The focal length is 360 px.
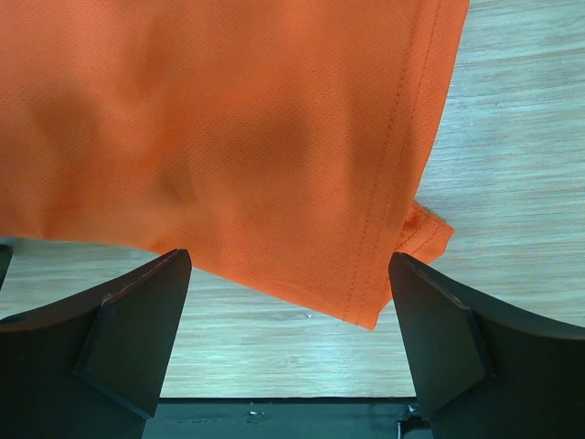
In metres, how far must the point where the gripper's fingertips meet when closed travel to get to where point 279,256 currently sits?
0.03

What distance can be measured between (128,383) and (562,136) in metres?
0.19

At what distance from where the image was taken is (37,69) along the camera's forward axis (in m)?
0.15

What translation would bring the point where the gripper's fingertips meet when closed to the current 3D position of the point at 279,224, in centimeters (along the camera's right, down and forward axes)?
(-0.4, -1.5, 2.6)

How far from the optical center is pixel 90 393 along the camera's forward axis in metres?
0.08

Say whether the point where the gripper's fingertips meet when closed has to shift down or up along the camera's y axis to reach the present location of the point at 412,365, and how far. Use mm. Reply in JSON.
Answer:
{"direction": "down", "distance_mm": 33}

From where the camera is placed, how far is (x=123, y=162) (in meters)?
0.17

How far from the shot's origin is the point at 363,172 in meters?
0.16

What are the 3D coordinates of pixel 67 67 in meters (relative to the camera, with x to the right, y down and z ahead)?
(-0.099, -0.066, 0.154)

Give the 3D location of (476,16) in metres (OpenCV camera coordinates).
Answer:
(0.071, -0.079, 0.138)

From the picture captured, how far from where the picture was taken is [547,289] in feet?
0.59

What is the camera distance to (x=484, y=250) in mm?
175

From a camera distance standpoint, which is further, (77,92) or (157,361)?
(77,92)

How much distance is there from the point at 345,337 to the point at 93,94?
6.96 inches

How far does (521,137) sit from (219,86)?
132 millimetres

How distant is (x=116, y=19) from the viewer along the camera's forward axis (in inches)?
5.76

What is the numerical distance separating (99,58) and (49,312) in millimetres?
117

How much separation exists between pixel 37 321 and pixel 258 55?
4.78 inches

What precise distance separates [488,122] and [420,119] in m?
0.03

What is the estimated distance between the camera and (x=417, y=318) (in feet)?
0.39

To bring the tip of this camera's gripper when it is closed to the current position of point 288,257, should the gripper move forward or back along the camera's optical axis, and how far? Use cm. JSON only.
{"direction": "forward", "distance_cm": 3.2}

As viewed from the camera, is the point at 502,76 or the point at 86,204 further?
the point at 86,204

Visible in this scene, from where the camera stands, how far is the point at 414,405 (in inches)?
8.61

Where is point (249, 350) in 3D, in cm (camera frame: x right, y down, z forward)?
(-2.7, 7.9, 21.4)

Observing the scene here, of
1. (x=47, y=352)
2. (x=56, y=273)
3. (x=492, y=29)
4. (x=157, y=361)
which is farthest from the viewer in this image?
(x=56, y=273)

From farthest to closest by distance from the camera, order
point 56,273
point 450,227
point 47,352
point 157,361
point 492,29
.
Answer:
point 56,273 → point 450,227 → point 492,29 → point 157,361 → point 47,352
